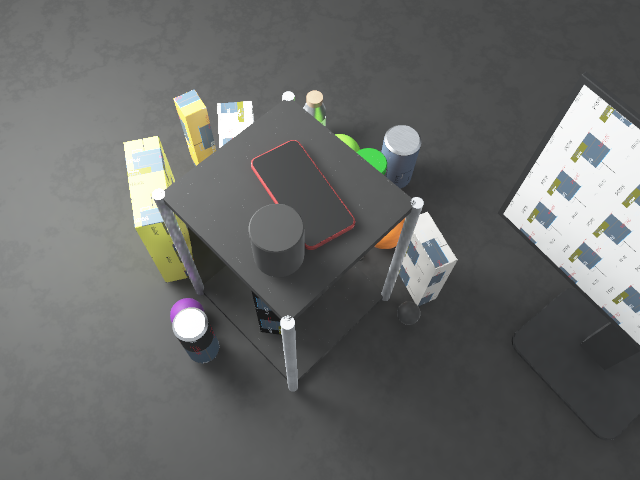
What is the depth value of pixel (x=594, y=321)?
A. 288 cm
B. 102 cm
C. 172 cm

B

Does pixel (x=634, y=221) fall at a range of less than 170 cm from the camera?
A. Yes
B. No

A

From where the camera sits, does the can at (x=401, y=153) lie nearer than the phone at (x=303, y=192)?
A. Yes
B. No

B

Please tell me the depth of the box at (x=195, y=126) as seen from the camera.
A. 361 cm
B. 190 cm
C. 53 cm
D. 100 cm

D

